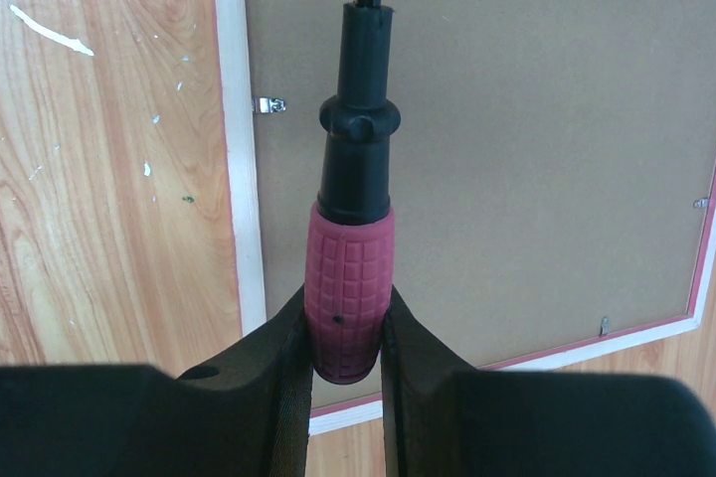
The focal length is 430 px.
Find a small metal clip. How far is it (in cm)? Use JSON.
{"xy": [267, 104], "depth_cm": 22.8}
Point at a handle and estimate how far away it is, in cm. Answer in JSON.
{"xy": [348, 248], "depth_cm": 9.3}
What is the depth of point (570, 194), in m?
0.326
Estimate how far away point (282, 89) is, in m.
0.231
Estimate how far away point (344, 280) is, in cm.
9.7
